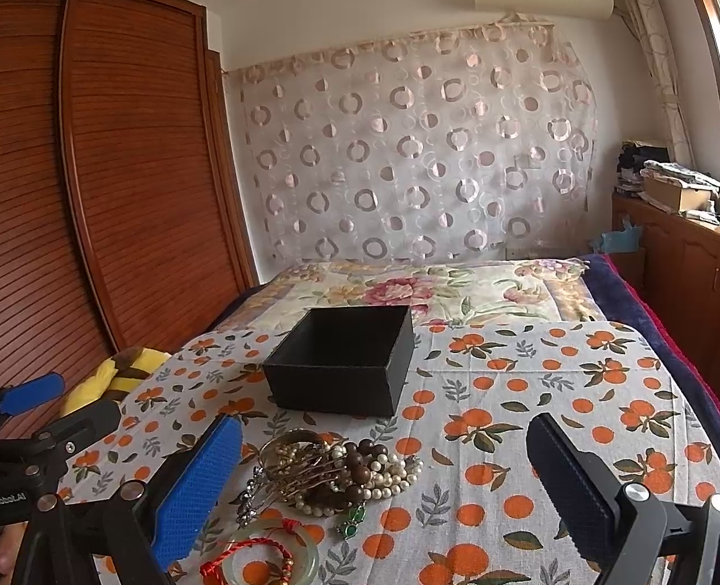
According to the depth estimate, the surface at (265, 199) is 2.35 m from the camera.
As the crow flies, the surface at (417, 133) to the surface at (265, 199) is 1.12 m.
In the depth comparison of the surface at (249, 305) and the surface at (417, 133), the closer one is the surface at (249, 305).
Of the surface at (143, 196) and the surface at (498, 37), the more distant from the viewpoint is the surface at (498, 37).
